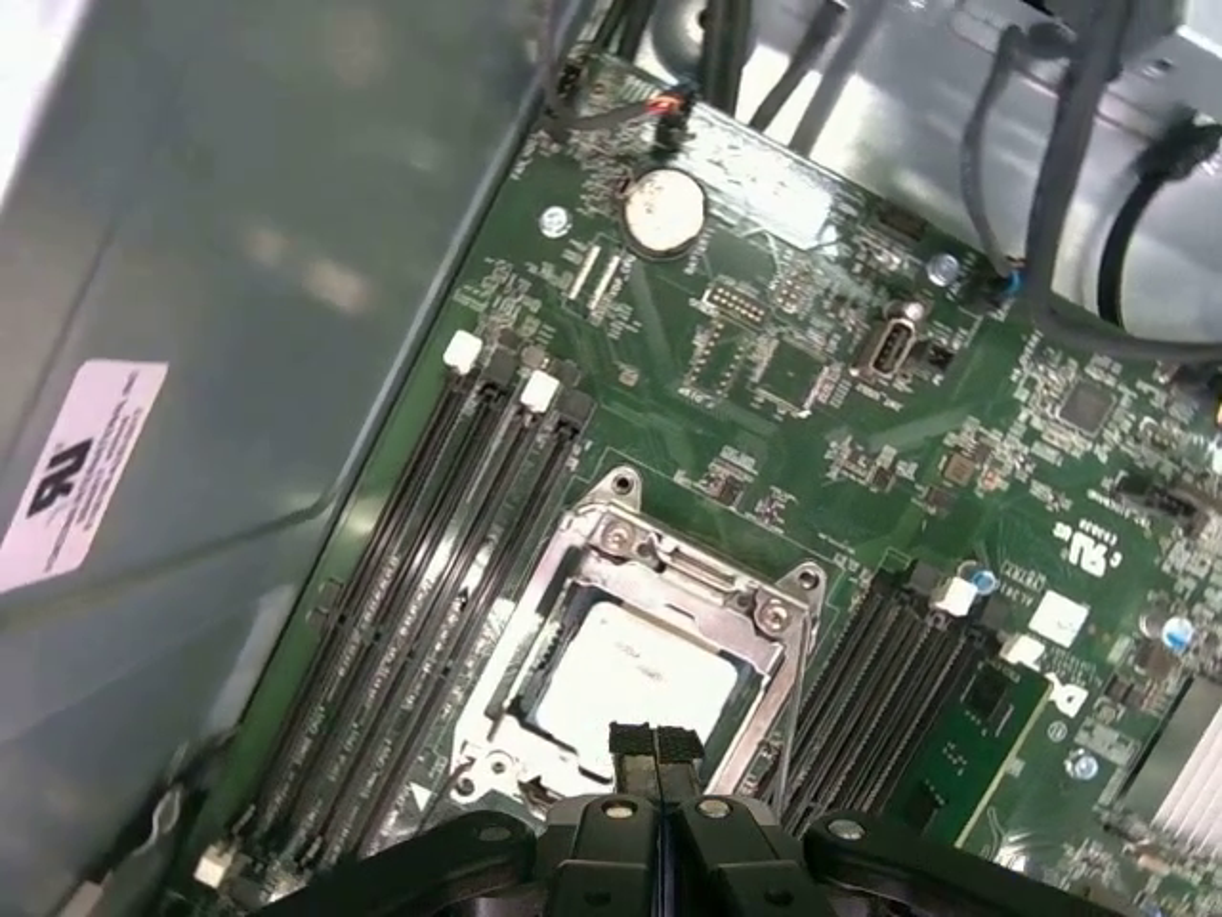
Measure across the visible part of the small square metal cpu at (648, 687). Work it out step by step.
Real size ≈ 7.6 cm
Edge pixels: (511, 617), (758, 743)
Size in the image = √((758 − 511)² + (743 − 617)²) = 277 px
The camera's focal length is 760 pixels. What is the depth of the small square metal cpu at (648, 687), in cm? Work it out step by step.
Distance from the camera = focal length × real size ÷ size in the image = 760 × 7.6 ÷ 277 = 20.9 cm
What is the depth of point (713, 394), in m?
0.202
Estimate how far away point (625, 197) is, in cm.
19.2
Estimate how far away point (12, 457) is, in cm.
7.9
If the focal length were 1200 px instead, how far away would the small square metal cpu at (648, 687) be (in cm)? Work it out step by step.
Distance from the camera = focal length × real size ÷ size in the image = 1200 × 7.6 ÷ 277 = 32.9 cm
